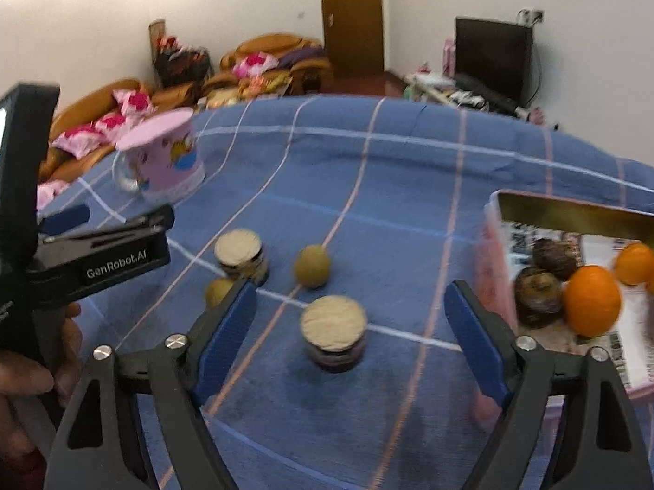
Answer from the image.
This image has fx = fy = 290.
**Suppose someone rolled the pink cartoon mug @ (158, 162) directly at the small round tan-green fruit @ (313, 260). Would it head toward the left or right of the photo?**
right

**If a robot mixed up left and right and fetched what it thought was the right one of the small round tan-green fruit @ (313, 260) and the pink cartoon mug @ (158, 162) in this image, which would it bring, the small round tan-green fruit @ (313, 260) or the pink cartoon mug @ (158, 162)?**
the pink cartoon mug

